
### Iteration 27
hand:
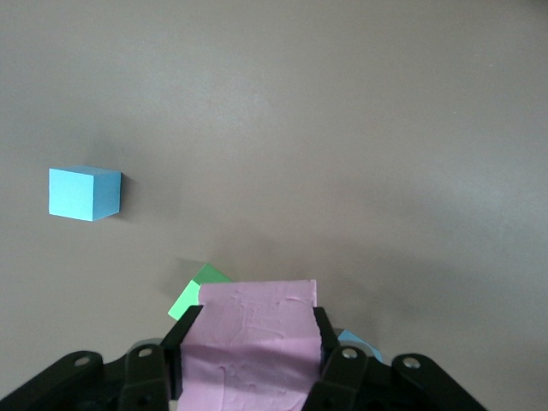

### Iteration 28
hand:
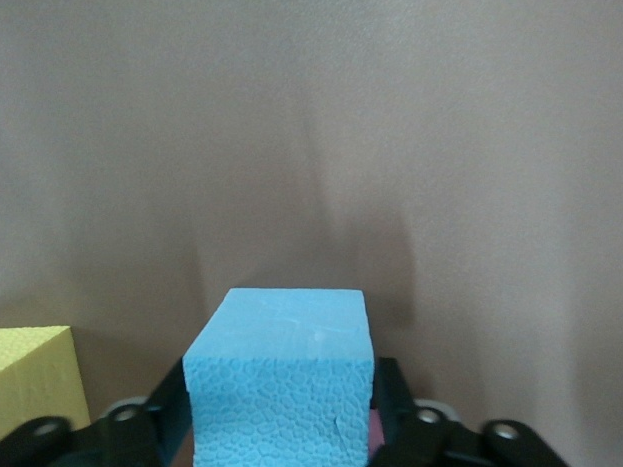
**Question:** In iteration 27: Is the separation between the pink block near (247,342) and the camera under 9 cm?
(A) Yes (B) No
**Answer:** (B)

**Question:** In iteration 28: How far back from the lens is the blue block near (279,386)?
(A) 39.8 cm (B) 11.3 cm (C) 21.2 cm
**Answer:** (B)

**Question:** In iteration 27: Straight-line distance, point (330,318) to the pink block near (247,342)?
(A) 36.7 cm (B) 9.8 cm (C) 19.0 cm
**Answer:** (A)

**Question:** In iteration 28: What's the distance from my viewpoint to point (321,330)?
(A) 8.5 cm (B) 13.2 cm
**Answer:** (B)

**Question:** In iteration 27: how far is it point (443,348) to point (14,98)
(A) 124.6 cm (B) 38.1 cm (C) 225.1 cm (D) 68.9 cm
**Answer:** (D)

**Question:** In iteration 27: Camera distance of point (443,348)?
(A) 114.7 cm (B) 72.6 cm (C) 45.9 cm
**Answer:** (C)

